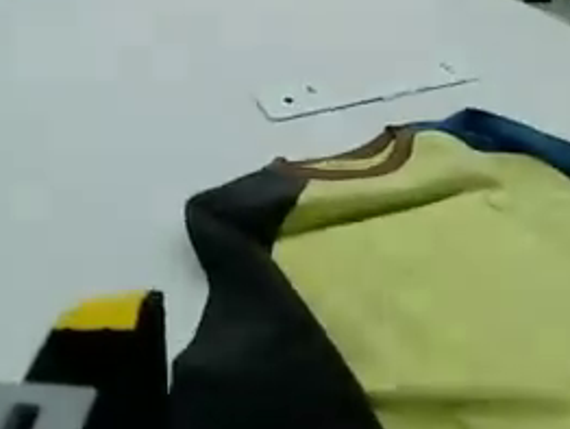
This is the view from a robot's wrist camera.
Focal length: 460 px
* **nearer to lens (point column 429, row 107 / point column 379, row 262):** Point column 379, row 262
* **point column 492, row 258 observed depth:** 12.1 inches
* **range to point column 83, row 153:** 15.2 inches
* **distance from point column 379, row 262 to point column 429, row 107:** 9.7 inches
